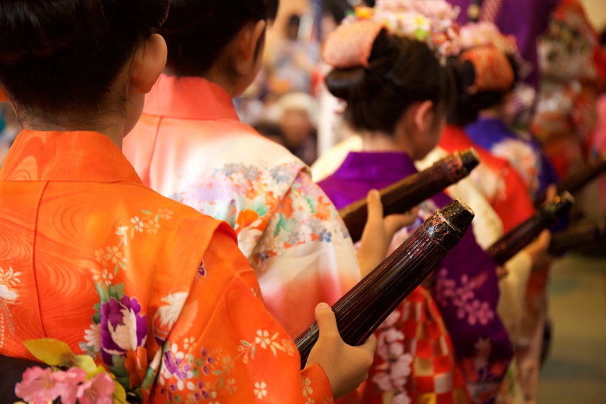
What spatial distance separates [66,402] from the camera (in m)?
0.72

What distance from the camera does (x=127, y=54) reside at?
807 millimetres

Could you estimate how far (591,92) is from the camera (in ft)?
11.8

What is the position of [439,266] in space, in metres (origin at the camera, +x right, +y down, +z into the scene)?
(0.29, 0.14, 1.50)

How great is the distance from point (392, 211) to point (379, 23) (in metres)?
0.50

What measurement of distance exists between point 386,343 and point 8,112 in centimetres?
270

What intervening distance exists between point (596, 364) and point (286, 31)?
430 centimetres

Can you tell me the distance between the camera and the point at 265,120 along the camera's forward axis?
5.42 meters

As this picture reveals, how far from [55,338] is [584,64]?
3.27 m

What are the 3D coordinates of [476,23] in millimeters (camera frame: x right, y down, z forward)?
(606, -624, 2459)

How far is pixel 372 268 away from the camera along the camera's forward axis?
1.23 meters

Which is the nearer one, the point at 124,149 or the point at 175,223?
the point at 175,223

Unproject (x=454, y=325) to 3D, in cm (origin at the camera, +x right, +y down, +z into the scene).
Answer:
(33, 27, 154)

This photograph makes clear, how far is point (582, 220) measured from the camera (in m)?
4.21

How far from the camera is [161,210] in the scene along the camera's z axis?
79cm

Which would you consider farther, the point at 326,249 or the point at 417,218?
the point at 417,218

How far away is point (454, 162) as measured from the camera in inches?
50.2

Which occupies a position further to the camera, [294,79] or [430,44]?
[294,79]

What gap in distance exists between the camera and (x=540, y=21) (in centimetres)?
321

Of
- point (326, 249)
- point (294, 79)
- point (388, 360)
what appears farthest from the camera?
point (294, 79)

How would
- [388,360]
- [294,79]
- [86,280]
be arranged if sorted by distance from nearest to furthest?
1. [86,280]
2. [388,360]
3. [294,79]

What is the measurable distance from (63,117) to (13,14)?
137 mm

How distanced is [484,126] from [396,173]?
1177 millimetres
